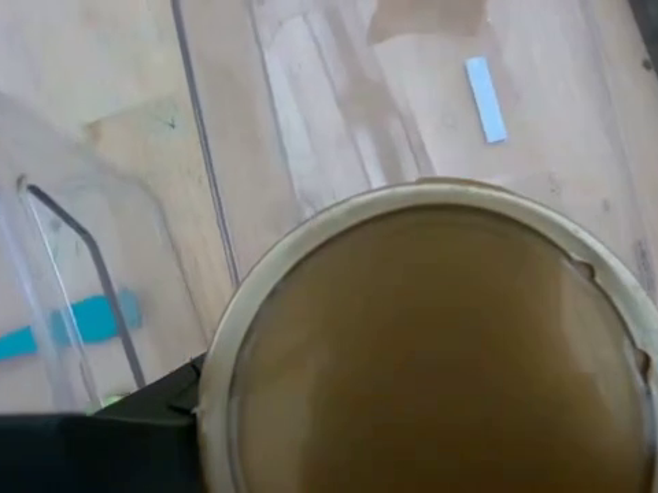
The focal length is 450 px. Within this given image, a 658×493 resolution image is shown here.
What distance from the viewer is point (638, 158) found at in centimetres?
18.5

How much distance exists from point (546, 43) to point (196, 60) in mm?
158

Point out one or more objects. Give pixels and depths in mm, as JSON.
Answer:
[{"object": "round tan-lidded jar", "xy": [440, 348], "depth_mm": 53}]

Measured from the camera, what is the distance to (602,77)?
0.19m

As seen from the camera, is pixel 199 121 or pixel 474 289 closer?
pixel 474 289

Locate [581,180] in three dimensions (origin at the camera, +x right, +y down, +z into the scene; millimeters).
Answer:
(113, -30, 187)

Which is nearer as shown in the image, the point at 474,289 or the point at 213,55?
the point at 474,289

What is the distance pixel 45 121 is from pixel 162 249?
7.8cm

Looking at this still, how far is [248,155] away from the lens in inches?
7.86

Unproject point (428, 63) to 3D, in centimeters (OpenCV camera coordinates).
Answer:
(4.5, -8.2, 19.5)

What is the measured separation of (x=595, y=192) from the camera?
0.19 metres

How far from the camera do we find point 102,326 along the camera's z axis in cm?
20.1

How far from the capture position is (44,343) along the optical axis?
0.663 feet

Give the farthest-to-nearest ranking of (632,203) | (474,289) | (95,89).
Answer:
(95,89)
(632,203)
(474,289)

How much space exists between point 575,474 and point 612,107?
19.0 centimetres

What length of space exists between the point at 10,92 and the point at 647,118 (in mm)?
286

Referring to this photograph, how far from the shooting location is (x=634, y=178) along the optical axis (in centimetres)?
18.5

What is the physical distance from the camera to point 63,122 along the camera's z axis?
0.678 feet
